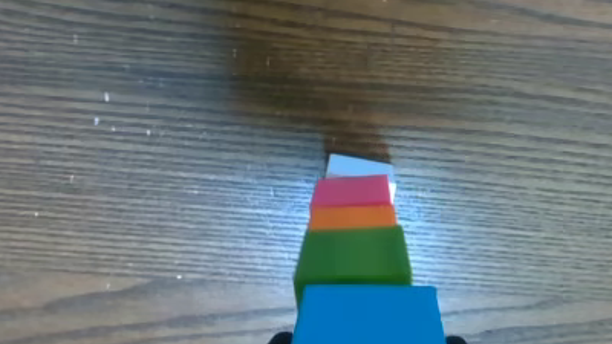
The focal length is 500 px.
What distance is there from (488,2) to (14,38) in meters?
0.179

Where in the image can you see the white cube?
[357,168]

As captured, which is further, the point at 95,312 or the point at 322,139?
the point at 95,312

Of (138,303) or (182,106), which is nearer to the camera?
(182,106)

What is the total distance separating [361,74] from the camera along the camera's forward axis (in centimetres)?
19.6

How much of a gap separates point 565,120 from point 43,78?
0.205 meters

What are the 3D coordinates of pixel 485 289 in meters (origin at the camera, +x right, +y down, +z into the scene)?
(0.081, 0.053, 0.215)

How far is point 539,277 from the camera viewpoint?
0.692 feet

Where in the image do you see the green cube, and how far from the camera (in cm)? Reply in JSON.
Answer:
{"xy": [352, 257], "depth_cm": 12.1}

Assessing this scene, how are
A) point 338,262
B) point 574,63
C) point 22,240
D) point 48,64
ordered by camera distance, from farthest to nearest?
point 22,240
point 48,64
point 574,63
point 338,262

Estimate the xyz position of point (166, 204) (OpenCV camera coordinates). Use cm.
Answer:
(-5.8, 1.4, 21.8)

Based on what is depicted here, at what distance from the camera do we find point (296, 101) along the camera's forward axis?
0.201 meters

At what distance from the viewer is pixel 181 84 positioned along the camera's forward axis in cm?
20.4

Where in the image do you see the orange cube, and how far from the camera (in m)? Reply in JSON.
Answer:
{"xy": [352, 214], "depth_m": 0.142}

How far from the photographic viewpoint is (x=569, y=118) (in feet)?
0.630

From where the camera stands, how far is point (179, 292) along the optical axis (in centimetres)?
22.8

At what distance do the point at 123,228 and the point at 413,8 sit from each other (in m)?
0.150

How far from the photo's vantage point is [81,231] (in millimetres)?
225

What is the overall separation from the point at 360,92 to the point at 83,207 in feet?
0.412

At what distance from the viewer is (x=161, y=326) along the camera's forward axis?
0.234m
